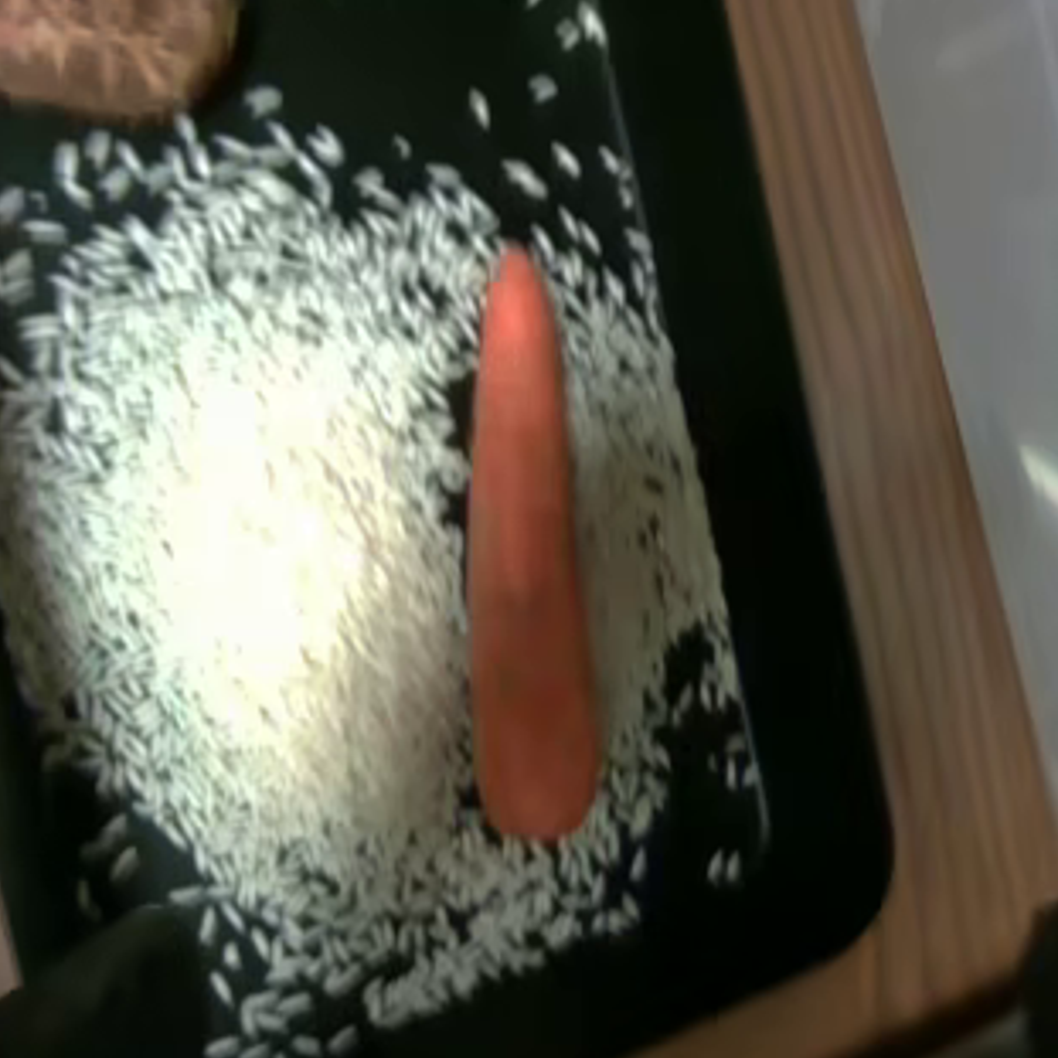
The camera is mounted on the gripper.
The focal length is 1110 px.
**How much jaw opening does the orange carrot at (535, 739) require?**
That'd be about 2.3 centimetres.

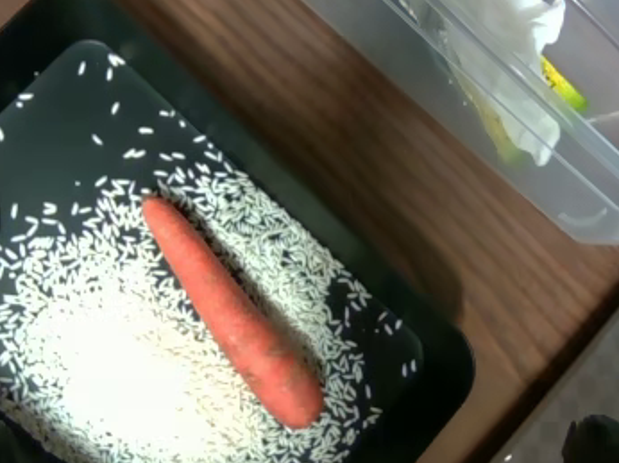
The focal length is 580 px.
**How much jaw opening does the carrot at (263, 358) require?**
That'd be about 2.3 centimetres.

